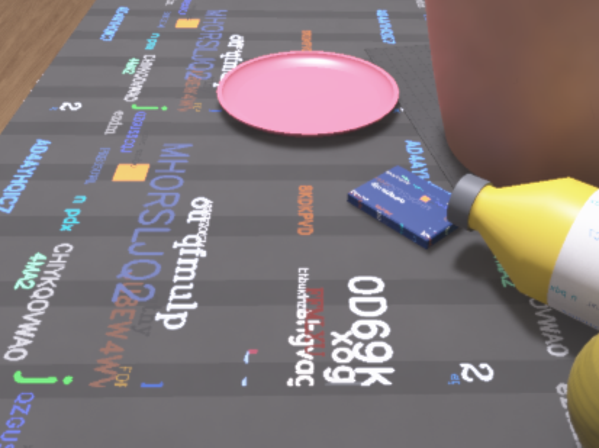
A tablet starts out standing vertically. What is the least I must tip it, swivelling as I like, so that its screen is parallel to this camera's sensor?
38°.

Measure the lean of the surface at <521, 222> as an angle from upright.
33°.

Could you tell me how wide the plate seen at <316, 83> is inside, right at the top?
13.6 centimetres.

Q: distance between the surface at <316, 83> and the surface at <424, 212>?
19.6 centimetres.

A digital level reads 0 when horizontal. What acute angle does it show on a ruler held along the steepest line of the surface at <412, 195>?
0°.

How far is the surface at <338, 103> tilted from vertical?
90°.

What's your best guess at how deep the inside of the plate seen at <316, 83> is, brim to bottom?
0.8 centimetres.

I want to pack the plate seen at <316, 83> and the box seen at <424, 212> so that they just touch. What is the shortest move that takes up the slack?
5.1 centimetres.

